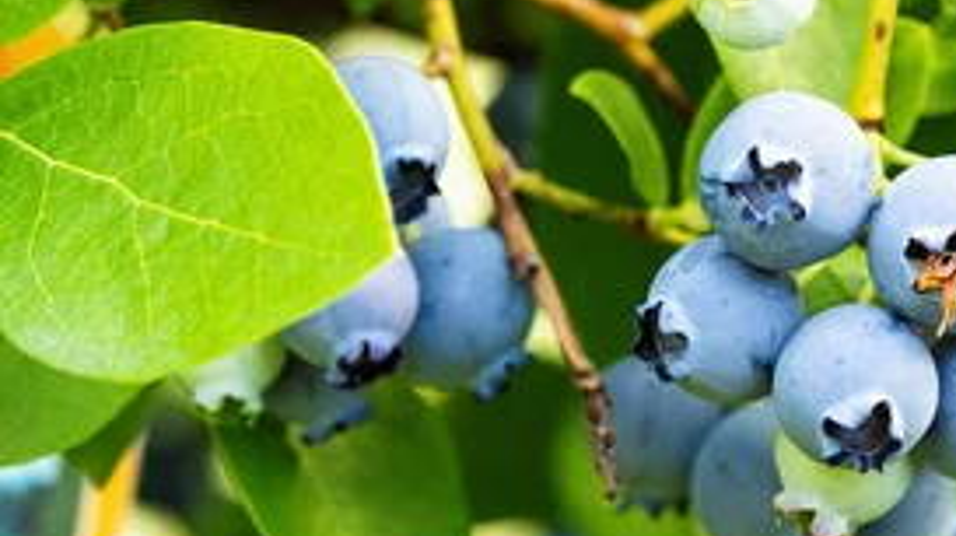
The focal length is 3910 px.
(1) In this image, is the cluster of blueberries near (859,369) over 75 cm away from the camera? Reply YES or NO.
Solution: NO
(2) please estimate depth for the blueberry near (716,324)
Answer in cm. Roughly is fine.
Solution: Roughly 33 cm.
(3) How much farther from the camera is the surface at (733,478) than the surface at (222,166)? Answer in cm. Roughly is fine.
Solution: Looks like 7 cm.
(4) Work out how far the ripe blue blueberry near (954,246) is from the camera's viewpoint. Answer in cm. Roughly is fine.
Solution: It's roughly 32 cm from the lens.
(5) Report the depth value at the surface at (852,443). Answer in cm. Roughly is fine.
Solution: The surface at (852,443) sits about 33 cm away.
